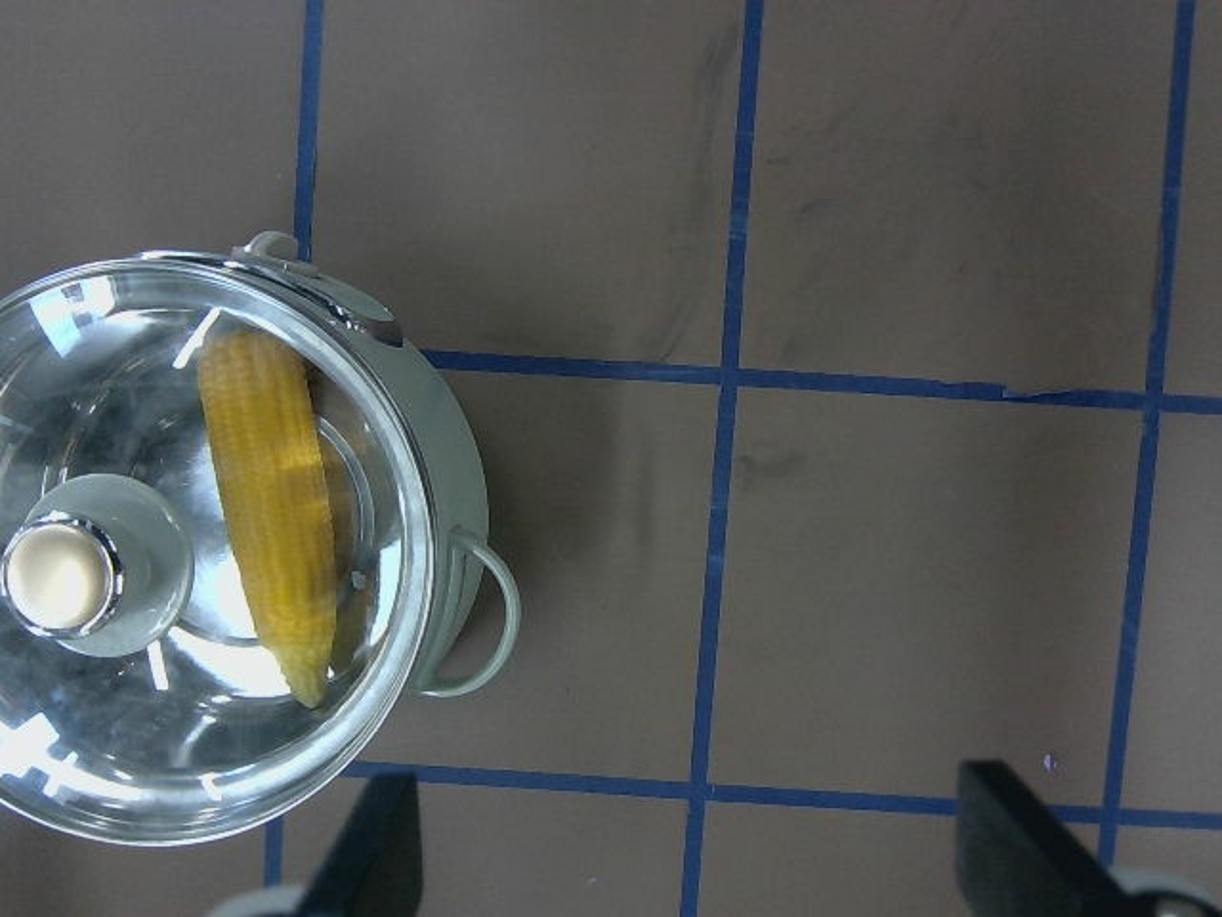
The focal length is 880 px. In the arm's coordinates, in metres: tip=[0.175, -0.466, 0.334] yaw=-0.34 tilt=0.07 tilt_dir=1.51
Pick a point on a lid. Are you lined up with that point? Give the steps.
Lid: pixel (218, 520)
Going straight down, the gripper lands at: (651, 549)
Gap right in the image: about -0.205 m
Gap up in the image: about 0.026 m
Image right, in the arm's axes = (cos(yaw), sin(yaw)) = (cos(-0.34), sin(-0.34)) = (0.943, -0.333)
Image up, in the arm's axes = (-sin(yaw), cos(yaw)) = (0.333, 0.943)
Move = gap right * image right + gap up * image up = -0.205 * (0.943, -0.333) + 0.026 * (0.333, 0.943) = (-0.185, 0.093) m
New position = tip + move = (0.175, -0.466) + (-0.185, 0.093) = (-0.010, -0.373) m
Length of the move = sqrt((-0.185)^2 + 0.093^2) = 0.207 m
Lined up (within 0.02 m)? 0.207 >= 0.02, so no
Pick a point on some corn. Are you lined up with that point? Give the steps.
Corn: pixel (252, 377)
Going straight down, the gripper lands at: (651, 549)
Gap right in the image: about -0.178 m
Gap up in the image: about 0.092 m
Image right, in the arm's axes = (cos(yaw), sin(yaw)) = (cos(-0.34), sin(-0.34)) = (0.943, -0.333)
Image up, in the arm's axes = (-sin(yaw), cos(yaw)) = (0.333, 0.943)
Move = gap right * image right + gap up * image up = -0.178 * (0.943, -0.333) + 0.092 * (0.333, 0.943) = (-0.137, 0.146) m
New position = tip + move = (0.175, -0.466) + (-0.137, 0.146) = (0.038, -0.320) m
Length of the move = sqrt((-0.137)^2 + 0.146^2) = 0.200 m
Lined up (within 0.02 m)? 0.200 >= 0.02, so no
